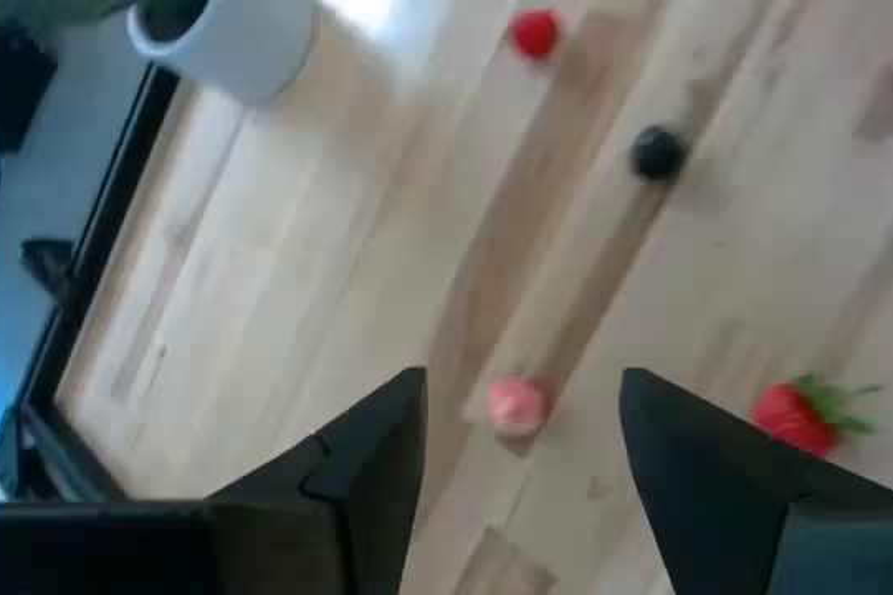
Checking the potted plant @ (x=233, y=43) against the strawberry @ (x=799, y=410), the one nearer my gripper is the strawberry.
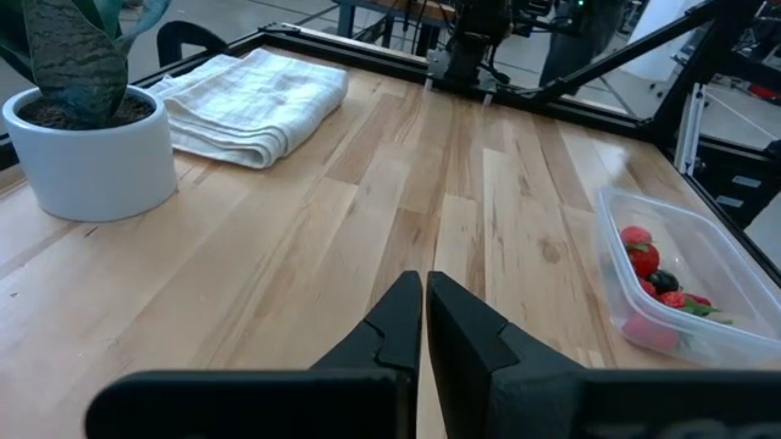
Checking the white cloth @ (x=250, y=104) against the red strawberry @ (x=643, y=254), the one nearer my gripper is the red strawberry.
